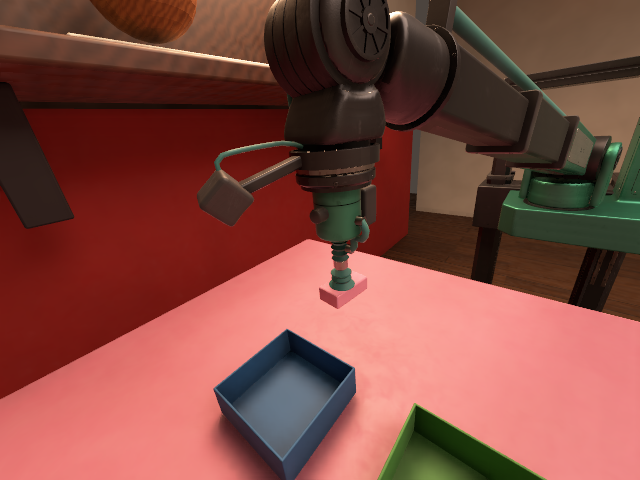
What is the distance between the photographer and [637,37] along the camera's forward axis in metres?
1.98

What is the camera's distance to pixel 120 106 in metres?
0.80

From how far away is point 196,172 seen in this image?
3.217 ft

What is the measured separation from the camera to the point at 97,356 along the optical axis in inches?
19.00

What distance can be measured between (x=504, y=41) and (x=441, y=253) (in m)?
2.13

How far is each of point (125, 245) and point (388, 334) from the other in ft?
2.87

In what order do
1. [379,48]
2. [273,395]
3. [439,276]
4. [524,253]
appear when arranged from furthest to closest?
[524,253]
[439,276]
[273,395]
[379,48]

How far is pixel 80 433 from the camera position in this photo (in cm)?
35.2

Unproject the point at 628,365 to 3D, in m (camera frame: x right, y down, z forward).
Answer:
(0.453, 0.184, 0.374)

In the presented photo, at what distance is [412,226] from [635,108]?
199.3 cm

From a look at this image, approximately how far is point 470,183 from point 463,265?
1.40m

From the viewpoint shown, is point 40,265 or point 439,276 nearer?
point 439,276

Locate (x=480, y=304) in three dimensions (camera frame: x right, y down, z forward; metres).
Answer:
(0.329, 0.132, 0.523)

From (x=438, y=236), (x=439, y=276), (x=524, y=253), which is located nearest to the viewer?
(x=439, y=276)

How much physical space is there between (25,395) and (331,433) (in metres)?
0.51

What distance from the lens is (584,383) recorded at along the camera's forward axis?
35.5 cm

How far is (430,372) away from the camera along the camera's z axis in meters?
0.39

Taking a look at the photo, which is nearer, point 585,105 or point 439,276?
point 439,276

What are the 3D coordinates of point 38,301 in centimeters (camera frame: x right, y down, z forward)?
(-79.2, 17.3, 71.7)

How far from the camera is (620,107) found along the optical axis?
214.5 centimetres

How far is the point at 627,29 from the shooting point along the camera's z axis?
199.1 centimetres

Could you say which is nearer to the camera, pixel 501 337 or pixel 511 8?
pixel 501 337

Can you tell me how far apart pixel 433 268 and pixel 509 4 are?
2534mm
